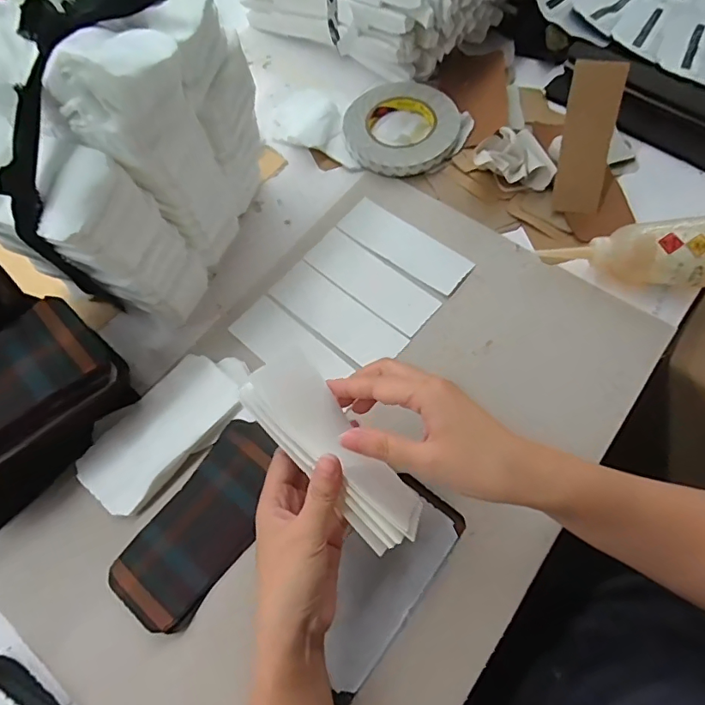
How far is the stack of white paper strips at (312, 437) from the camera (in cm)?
35.0
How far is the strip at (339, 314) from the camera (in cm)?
49.9
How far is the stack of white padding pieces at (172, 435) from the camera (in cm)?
44.6
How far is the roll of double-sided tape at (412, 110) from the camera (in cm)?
58.8
